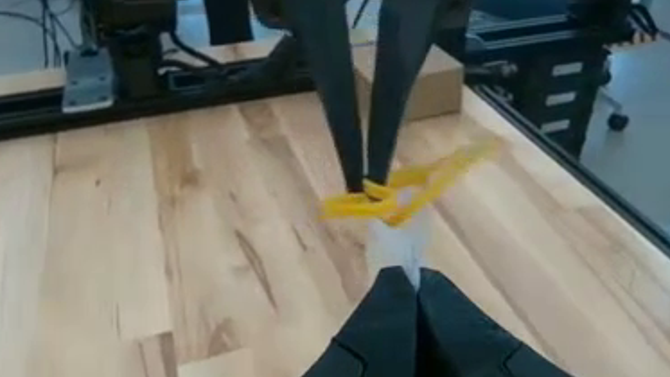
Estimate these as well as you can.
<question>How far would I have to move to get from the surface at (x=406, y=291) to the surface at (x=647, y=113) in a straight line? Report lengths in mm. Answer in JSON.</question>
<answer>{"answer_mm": 2211}</answer>
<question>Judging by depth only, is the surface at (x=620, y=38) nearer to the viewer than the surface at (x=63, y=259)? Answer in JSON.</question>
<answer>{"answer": false}</answer>
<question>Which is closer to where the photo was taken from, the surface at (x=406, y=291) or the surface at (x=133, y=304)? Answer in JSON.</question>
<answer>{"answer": "surface at (x=406, y=291)"}</answer>
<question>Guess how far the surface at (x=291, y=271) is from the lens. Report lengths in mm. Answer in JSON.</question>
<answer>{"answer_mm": 433}</answer>
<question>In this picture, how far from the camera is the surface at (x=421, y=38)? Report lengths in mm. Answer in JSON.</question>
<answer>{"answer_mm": 167}</answer>
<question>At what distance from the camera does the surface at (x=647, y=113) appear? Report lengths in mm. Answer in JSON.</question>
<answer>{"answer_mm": 1998}</answer>
